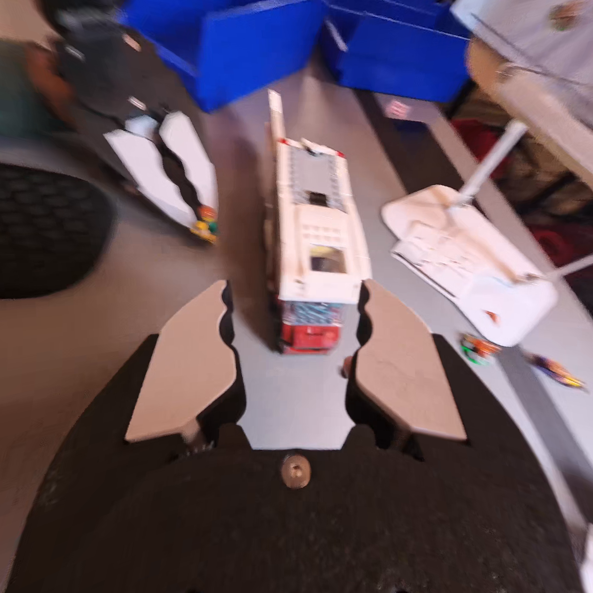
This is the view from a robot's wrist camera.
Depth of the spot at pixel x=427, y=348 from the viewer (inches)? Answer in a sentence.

It's about 3.3 in away.

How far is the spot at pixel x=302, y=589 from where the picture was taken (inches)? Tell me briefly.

Roughly 1.4 in from the viewpoint.

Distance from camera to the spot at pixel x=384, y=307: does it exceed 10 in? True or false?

False.

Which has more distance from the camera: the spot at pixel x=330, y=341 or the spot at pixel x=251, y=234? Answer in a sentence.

The spot at pixel x=251, y=234 is more distant.

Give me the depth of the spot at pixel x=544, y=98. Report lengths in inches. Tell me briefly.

Roughly 7.6 in.

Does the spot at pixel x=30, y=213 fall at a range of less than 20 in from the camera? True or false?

True.

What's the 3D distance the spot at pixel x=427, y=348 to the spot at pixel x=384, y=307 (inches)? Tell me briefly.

About 1.0 in.

